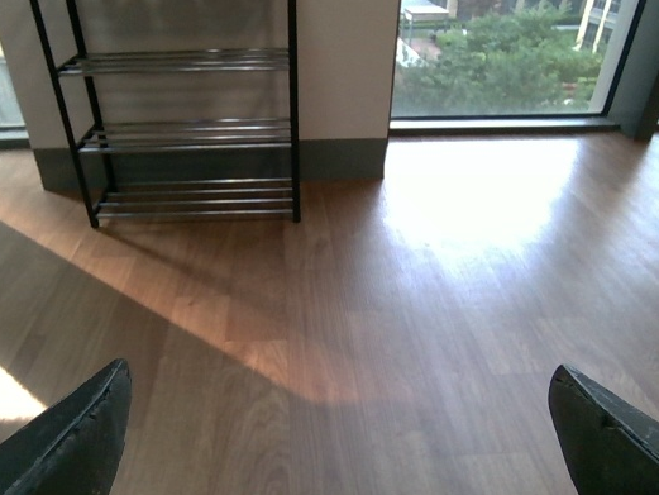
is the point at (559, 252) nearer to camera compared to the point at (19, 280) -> no
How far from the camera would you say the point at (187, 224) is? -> 119.7 centimeters
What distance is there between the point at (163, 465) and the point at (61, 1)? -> 101.6 centimeters
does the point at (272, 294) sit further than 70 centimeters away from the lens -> yes
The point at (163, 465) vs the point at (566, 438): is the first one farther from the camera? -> yes
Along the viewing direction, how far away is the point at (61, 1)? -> 109.0 centimeters
